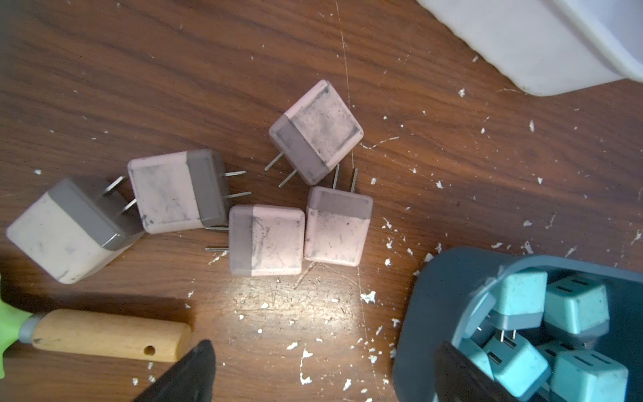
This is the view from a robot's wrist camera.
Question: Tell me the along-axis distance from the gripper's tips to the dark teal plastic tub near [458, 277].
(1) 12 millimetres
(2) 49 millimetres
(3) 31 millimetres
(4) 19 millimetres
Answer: 2

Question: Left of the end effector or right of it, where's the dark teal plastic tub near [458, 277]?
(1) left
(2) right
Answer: 2

